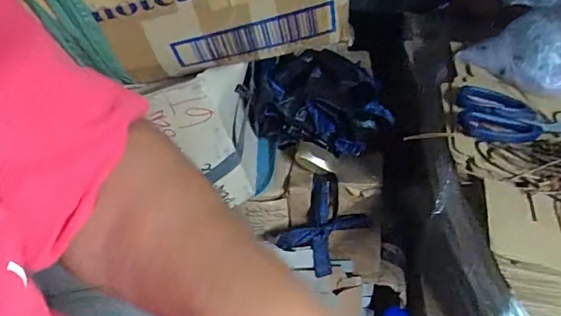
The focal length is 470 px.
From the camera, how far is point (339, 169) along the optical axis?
0.56m

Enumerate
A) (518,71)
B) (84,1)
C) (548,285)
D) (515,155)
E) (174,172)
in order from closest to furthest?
(174,172), (548,285), (84,1), (515,155), (518,71)

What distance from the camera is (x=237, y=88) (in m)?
0.49

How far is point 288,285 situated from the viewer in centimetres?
20.8

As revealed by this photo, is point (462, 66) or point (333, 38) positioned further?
point (462, 66)

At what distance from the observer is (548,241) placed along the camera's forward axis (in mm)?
357

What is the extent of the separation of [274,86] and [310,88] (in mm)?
41

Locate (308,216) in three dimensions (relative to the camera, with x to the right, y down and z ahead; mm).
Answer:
(34, 69, 552)

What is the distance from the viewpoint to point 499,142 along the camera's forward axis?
0.44 metres

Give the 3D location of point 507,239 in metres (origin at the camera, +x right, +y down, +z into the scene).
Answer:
(0.174, 0.062, 0.359)

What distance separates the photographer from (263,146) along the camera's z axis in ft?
1.96

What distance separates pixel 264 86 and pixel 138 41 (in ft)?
0.49

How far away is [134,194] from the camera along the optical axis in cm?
25.8

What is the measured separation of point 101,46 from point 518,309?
412 mm

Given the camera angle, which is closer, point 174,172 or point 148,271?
point 148,271

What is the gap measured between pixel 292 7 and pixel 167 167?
8.88 inches

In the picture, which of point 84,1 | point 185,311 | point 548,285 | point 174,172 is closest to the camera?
point 185,311

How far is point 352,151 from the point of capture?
569 millimetres

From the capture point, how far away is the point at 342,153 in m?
0.57

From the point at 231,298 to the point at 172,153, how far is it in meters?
0.10

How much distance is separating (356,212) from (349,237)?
0.05 meters

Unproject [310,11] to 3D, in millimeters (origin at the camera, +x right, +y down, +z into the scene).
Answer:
(28, -135, 434)

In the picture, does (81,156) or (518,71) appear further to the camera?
(518,71)
